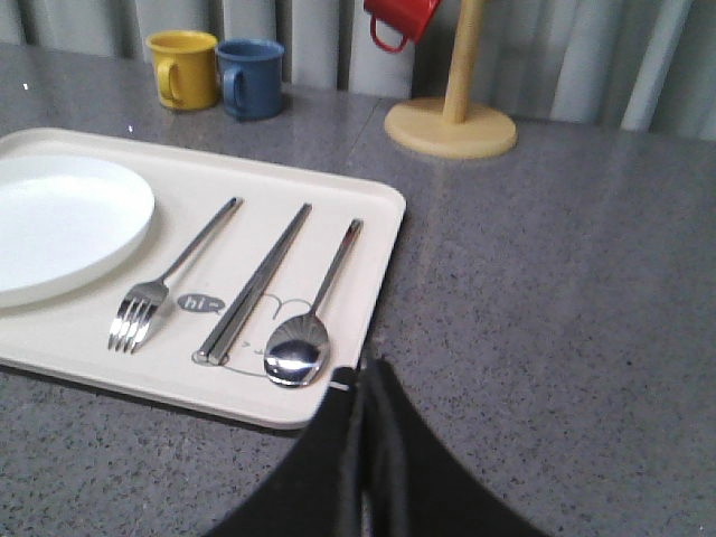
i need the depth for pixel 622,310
38.6 centimeters.
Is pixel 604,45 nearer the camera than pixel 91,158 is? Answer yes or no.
No.
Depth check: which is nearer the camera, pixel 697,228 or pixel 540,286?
Pixel 540,286.
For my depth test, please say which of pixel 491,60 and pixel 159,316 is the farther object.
Pixel 491,60.
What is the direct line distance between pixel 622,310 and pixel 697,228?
16.3 centimeters.
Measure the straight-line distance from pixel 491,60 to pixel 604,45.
12.5 centimeters.
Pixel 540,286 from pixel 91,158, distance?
38.2 centimeters.
